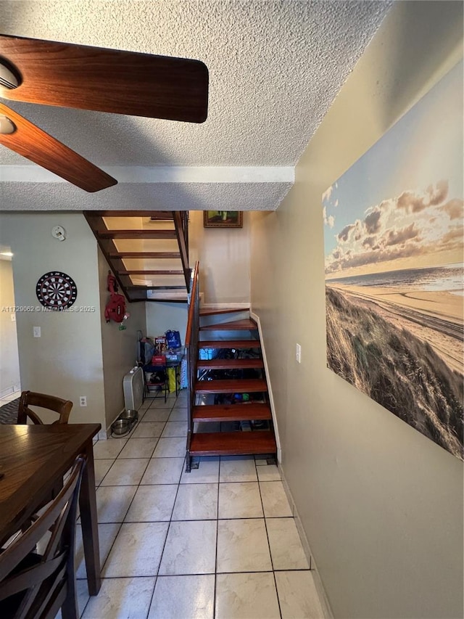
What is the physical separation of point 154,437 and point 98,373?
943mm

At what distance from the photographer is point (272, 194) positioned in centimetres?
174

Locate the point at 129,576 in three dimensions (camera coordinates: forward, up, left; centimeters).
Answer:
(134, -151, 58)

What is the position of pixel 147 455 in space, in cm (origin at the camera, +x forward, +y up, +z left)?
(235, -144, 84)

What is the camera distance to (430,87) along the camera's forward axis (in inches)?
21.3

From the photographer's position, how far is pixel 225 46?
79 cm

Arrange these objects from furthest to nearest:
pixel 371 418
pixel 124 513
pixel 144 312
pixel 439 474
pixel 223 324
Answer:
pixel 144 312, pixel 223 324, pixel 124 513, pixel 371 418, pixel 439 474

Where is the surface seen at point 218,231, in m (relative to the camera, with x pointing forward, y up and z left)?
(4.05, 1.33, 0.23)

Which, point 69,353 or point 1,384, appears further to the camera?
point 1,384

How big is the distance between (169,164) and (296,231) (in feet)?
3.00

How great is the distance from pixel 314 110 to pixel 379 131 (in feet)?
1.65

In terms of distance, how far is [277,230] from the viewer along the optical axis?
6.82ft

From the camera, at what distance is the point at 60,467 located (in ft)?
3.43

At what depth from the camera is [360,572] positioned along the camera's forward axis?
87cm

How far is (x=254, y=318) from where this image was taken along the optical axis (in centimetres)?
347

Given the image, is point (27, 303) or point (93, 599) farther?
point (27, 303)

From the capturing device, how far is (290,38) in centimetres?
77

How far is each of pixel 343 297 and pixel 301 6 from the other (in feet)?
2.89

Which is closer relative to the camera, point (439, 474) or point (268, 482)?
point (439, 474)

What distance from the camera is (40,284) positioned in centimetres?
253

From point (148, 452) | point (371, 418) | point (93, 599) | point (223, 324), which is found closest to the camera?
point (371, 418)

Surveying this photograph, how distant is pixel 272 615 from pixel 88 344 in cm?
254

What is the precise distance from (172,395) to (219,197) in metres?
3.06
